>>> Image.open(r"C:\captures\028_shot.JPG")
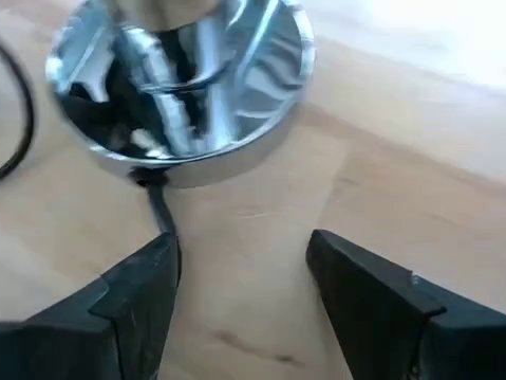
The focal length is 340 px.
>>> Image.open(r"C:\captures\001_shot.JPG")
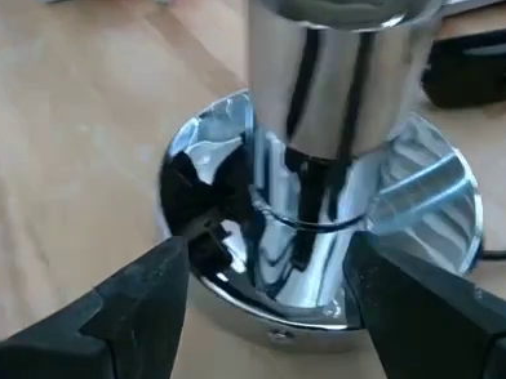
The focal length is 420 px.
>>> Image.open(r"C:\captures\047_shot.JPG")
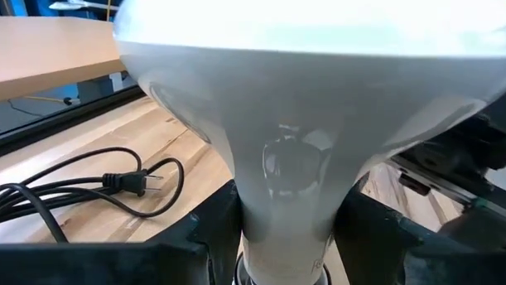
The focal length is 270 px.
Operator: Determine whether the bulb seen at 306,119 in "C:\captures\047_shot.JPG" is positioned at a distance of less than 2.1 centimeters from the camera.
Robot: no
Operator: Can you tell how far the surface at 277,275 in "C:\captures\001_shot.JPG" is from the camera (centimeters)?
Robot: Maybe 11.4 centimeters.
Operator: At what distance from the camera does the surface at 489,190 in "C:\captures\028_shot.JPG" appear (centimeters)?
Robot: It's roughly 11.7 centimeters from the lens.
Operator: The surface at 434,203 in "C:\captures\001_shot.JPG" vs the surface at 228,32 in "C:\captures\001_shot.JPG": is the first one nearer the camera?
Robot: yes
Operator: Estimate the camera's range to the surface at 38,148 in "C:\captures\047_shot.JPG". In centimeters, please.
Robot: About 34.3 centimeters from the camera.
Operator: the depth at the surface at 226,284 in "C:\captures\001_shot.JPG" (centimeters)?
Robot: I'd estimate 11.3 centimeters.
